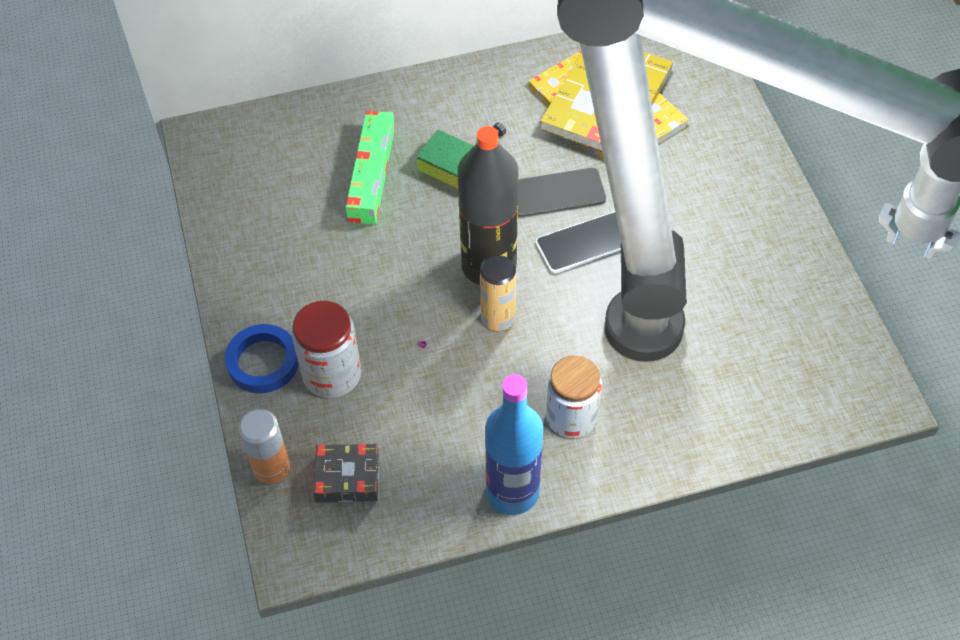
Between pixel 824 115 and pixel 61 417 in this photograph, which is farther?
pixel 824 115

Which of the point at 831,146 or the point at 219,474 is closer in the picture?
the point at 219,474

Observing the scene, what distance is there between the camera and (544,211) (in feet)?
6.973

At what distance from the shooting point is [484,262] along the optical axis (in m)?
1.916

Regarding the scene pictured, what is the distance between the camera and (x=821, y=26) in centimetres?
335.7

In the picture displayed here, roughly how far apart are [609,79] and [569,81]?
73.7 centimetres

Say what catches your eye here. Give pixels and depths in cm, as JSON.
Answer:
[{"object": "box", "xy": [370, 167], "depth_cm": 213.5}, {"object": "can", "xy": [498, 292], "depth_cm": 191.6}]

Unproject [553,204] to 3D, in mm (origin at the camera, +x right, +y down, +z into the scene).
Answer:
(119, -188, 2131)

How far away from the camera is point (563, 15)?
4.595ft

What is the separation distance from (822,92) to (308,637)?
1515mm

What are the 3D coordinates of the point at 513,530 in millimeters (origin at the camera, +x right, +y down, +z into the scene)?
(47, 294, 1832)

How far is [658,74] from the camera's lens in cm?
223.4

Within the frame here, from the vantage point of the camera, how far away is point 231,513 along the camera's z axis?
2645 mm

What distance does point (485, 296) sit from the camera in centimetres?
193.9

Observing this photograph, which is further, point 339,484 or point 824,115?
point 824,115

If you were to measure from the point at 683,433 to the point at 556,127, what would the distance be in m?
0.580

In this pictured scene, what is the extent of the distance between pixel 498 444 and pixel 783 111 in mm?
1806

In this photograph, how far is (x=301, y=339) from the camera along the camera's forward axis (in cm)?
184.1
